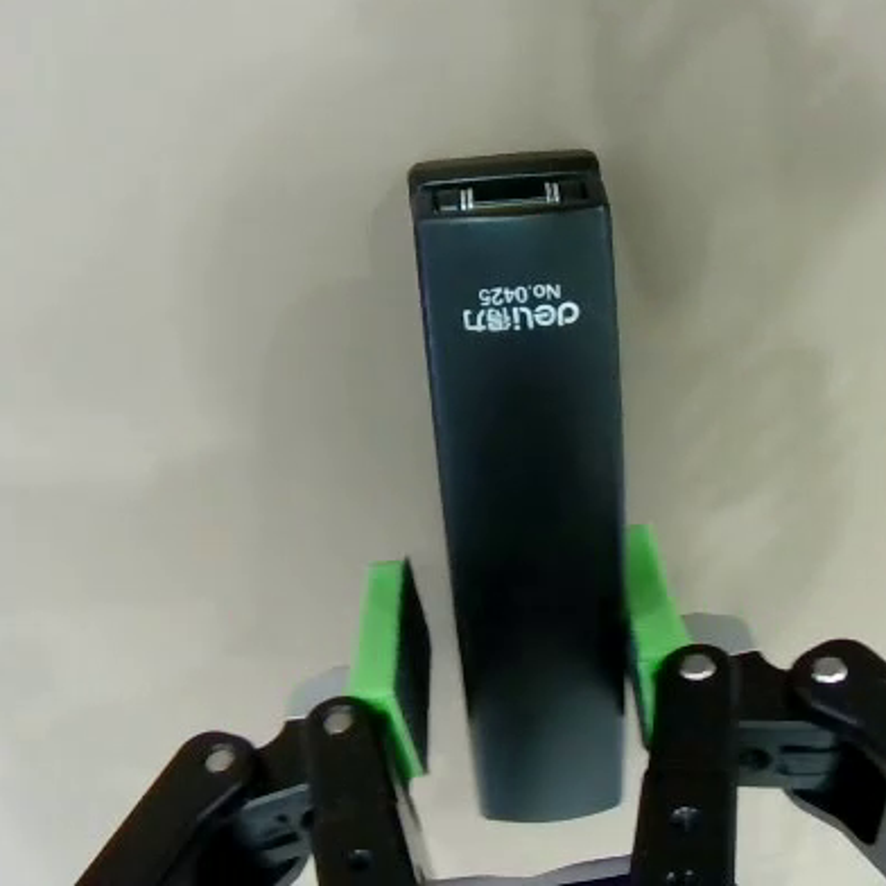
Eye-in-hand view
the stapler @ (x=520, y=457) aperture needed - 2.9 centimetres
